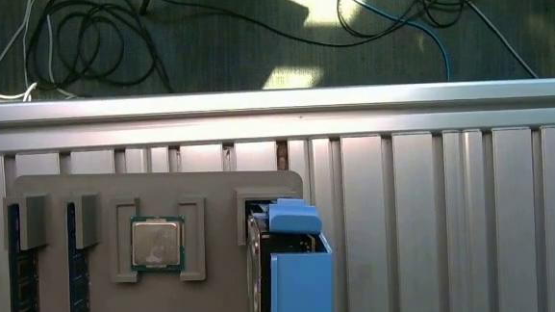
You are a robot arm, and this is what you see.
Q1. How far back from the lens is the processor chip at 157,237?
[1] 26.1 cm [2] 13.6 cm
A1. 1

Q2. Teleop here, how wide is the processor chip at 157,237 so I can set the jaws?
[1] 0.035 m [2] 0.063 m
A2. 1

